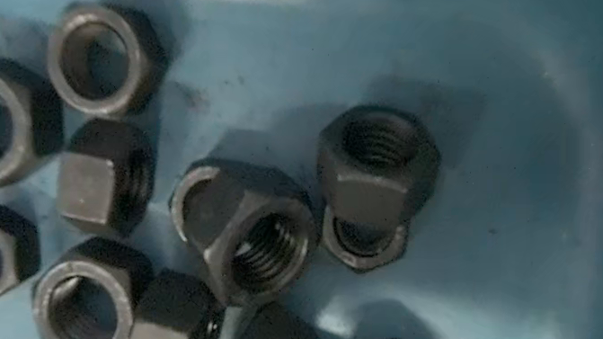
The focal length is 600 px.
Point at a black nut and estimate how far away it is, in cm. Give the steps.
Position in the image: (105, 160)
Edges: (99, 233), (112, 120)
Size in pixels = sqrt((112 - 99)^2 + (233 - 120)^2) = 114 px
Physical size: about 2.2 cm
Distance = focal length * physical size / size in pixels = 600 * 2.2 / 114 = 11.6 cm
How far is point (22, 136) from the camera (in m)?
0.124
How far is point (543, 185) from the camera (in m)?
0.122
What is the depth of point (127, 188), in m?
0.124
